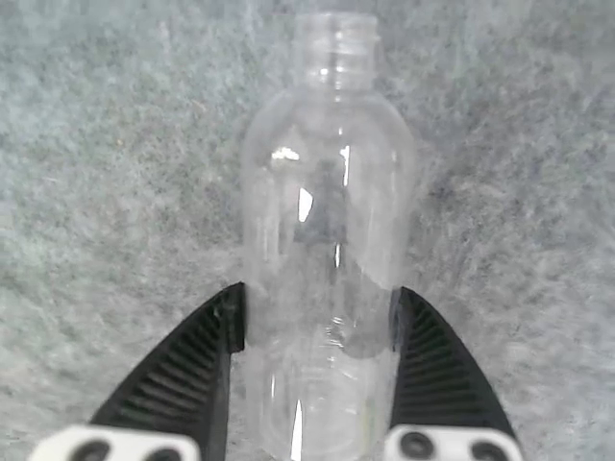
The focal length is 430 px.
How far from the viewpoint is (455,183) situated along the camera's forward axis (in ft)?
0.410

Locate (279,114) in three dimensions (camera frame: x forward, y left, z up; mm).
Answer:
(111, 10, 30)

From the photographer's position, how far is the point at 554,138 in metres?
0.120

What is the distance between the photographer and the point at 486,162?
4.83 inches

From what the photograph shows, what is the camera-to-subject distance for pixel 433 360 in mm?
99

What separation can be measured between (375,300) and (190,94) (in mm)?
77

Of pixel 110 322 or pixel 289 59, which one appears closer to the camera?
pixel 289 59

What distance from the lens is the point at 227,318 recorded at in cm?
11.2

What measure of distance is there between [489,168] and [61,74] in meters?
0.119

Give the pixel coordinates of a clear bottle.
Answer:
(327,212)

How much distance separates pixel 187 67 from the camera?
0.372ft

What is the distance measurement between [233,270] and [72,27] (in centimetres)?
7.7

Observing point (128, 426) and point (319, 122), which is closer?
point (128, 426)

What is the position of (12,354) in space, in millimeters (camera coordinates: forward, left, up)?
(147, 103, -42)

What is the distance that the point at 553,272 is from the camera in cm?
13.6

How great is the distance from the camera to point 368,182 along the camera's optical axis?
11.6 cm

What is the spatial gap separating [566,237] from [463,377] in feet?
0.216

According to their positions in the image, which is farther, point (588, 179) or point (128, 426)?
point (588, 179)
